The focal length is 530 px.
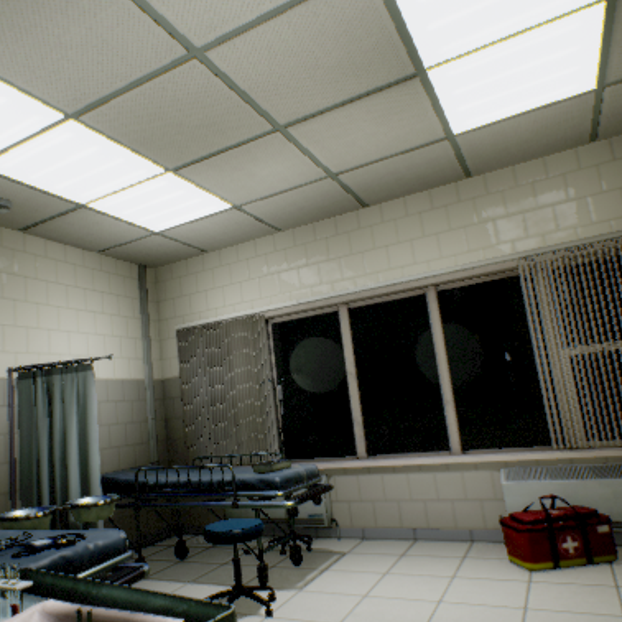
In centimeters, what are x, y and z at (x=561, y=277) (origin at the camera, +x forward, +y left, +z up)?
(467, -206, 28)

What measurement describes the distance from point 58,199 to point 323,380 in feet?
10.5

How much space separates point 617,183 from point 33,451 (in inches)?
211

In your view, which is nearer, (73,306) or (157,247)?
(73,306)

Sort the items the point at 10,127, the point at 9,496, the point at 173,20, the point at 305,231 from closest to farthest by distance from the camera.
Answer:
the point at 173,20 → the point at 10,127 → the point at 9,496 → the point at 305,231

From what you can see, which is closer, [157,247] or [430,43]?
[430,43]

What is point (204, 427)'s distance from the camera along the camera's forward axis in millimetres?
5952

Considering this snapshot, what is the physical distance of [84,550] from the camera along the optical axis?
2164 millimetres

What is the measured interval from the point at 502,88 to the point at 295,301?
9.22ft

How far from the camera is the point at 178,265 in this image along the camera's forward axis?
654 centimetres

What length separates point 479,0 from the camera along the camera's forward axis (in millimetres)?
2877

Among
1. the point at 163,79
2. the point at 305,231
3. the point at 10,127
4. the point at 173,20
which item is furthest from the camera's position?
the point at 305,231

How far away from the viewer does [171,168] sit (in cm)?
412

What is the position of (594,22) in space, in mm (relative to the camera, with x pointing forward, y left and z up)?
(3213, -1579, 1632)

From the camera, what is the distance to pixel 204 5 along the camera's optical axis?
101 inches

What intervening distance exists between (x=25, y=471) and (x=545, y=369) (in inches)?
175

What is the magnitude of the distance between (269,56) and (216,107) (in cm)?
56

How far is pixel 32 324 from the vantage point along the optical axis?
4.84 m

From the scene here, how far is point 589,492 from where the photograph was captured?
174 inches

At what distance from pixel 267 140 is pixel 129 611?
339 cm

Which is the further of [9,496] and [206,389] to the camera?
[206,389]

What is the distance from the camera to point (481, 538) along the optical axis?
15.7 ft

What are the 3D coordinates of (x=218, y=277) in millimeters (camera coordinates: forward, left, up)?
(6278, 1155, 402)
